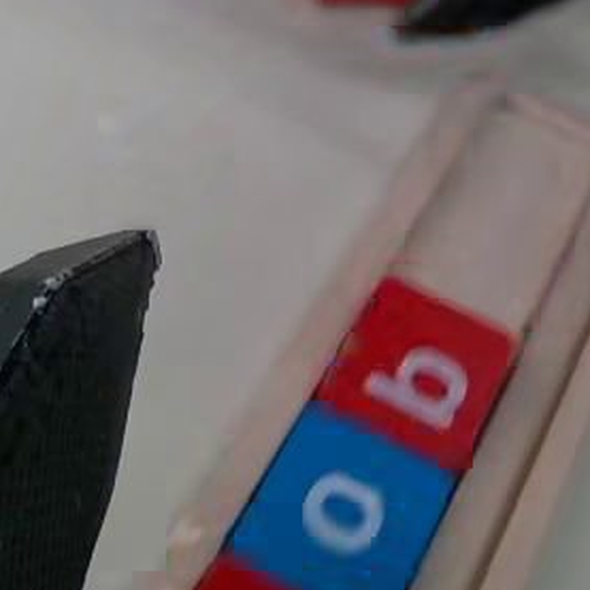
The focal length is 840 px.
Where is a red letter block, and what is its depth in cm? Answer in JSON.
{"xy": [420, 371], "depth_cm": 16.2}
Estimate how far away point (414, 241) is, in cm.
18.4
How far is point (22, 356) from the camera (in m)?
0.069
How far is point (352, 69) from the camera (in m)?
0.208
